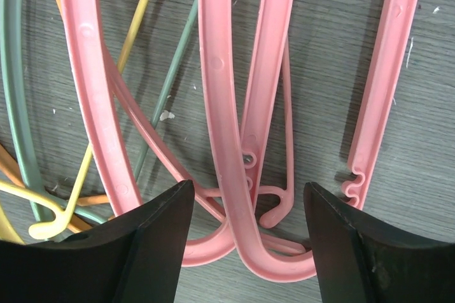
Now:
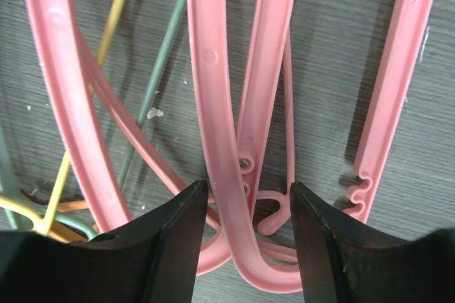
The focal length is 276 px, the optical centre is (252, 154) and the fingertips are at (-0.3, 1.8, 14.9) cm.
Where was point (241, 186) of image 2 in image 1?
[244, 181]
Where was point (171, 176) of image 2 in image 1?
[181, 172]
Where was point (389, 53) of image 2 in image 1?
[377, 61]
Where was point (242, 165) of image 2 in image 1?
[246, 162]
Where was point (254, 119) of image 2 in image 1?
[256, 120]
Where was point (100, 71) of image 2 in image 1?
[121, 78]
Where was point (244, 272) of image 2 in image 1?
[249, 262]
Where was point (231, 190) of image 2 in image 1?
[235, 184]
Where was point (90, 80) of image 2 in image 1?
[113, 87]
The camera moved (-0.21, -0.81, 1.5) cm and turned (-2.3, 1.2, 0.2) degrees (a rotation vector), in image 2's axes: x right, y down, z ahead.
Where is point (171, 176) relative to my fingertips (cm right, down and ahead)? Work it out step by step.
Match in image 1: (181, 172)
Lens distortion: small
Without the rotation = (181, 172) rotated by (2.3, -1.2, -0.2) degrees = (175, 161)
Parallax in y = 161 - 176 = -15 px
Pixels from centre = 161 - 154 = 7 px
Depth = (focal length × move down - pixels from centre × move ahead) / parallax = (276 × (-0.81) - 7 × 1.5) / (-15) = (-223.56 - 10.5) / (-15) = -234.06 / (-15) = 15.6 cm
Right of the camera = (x - centre x) × depth / focal length = (171 - 252) × 15.6 / 276 = -4.6 cm
Down from the camera = (y - centre y) × depth / focal length = (176 - 154) × 15.6 / 276 = 1.2 cm
From the fingertips = (right, down, depth) - fingertips = (-4.6, 1.2, 15.6) - (-0.3, 1.8, 14.9) = (-4.3, -0.6, 0.7) cm
Would closing now pinch that exact spot? maybe
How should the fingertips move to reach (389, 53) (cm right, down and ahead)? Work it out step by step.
Match in image 1: (377, 61)
Lens distortion: small
Without the rotation = (377, 61) rotated by (2.3, -1.2, -0.2) degrees = (371, 49)
Parallax in x = 371 - 389 = -18 px
Pixels from centre = 371 - 252 = 119 px
Depth = (focal length × move right - pixels from centre × move ahead) / parallax = (276 × (-0.21) - 119 × 1.5) / (-18) = (-57.96 - 178.5) / (-18) = -236.46 / (-18) = 13.1 cm
Right of the camera = (x - centre x) × depth / focal length = (389 - 252) × 13.1 / 276 = 6.5 cm
Down from the camera = (y - centre y) × depth / focal length = (53 - 154) × 13.1 / 276 = -4.8 cm
From the fingertips = (right, down, depth) - fingertips = (6.5, -4.8, 13.1) - (-0.3, 1.8, 14.9) = (6.8, -6.6, -1.8) cm
Would closing now pinch that exact spot? no
